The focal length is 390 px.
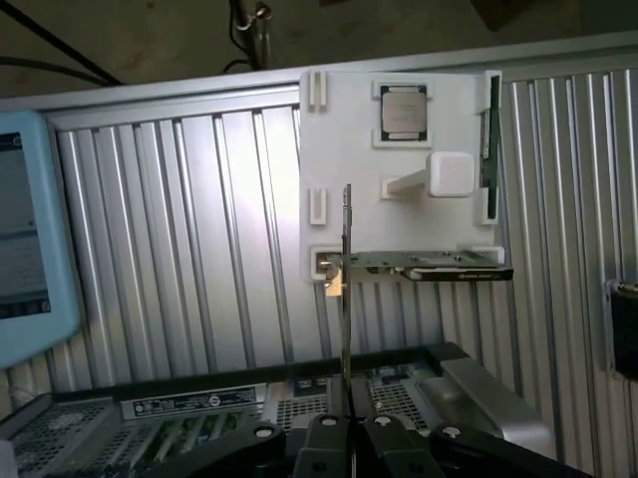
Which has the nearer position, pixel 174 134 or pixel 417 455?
pixel 417 455

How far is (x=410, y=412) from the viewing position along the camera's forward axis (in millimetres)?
297

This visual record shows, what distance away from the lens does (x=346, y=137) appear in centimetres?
38.5

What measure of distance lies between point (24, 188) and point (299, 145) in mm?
253

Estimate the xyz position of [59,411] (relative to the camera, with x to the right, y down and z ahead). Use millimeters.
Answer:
(-247, 161, 370)

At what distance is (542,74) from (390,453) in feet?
1.433

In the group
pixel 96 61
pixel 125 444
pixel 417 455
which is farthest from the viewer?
pixel 96 61

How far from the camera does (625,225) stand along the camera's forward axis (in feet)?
1.345

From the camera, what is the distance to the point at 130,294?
0.392 meters

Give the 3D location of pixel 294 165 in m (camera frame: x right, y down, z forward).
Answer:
(-0.024, -0.078, 0.393)

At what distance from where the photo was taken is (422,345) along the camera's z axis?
398 millimetres

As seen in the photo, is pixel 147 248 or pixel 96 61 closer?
pixel 147 248

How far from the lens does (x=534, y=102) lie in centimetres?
40.1

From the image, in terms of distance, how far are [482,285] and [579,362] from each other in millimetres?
138

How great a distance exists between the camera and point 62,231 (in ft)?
1.164

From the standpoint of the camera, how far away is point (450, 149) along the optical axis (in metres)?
0.389

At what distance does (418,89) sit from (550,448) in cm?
31.1

